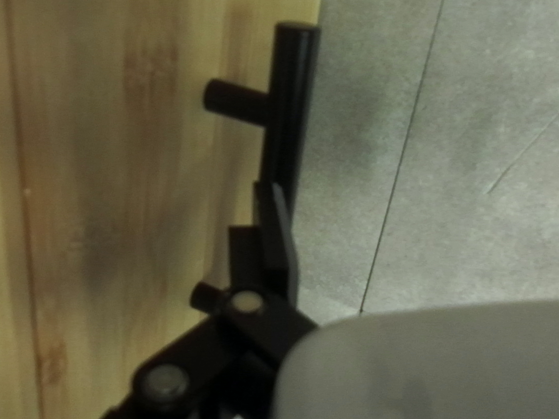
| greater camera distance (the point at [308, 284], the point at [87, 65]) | the point at [308, 284] |
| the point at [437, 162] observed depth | 22.9 cm |
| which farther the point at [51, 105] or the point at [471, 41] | the point at [471, 41] |
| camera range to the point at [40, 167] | 10.8 cm |
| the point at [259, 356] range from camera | 9.8 cm |
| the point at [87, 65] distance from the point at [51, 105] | 1.2 cm |
